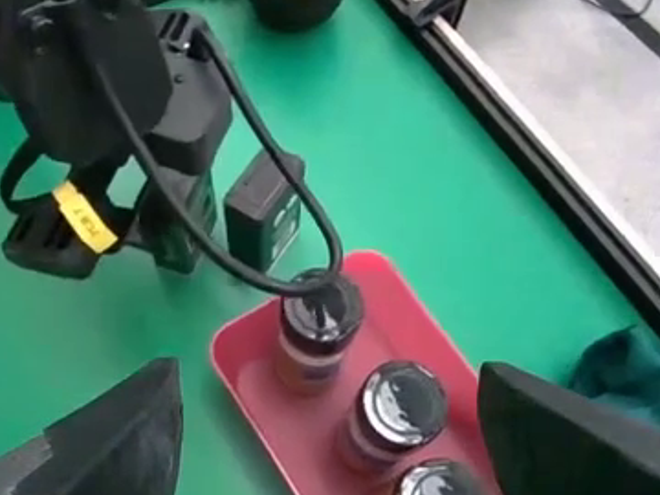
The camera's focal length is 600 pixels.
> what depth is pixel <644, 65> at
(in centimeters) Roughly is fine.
186 centimeters
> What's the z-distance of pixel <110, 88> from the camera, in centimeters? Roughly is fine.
22 centimeters
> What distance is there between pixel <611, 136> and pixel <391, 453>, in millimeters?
1633 millimeters
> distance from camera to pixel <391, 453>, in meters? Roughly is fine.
0.30 meters
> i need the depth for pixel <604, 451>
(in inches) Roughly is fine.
3 inches
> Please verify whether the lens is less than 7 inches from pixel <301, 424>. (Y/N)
N
